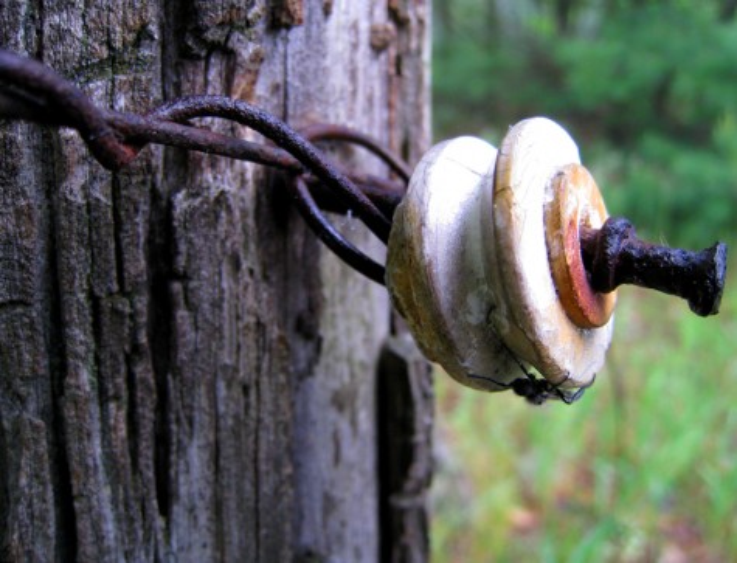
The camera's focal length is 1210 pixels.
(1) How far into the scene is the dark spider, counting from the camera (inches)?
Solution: Around 7.5 inches.
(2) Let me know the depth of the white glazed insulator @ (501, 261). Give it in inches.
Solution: The camera is 6.7 inches from the white glazed insulator @ (501, 261).
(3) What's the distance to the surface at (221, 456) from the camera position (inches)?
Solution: 8.1 inches, roughly.
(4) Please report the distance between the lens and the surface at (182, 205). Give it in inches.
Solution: 7.5 inches, roughly.
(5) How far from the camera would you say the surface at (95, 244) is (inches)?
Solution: 7.3 inches from the camera.
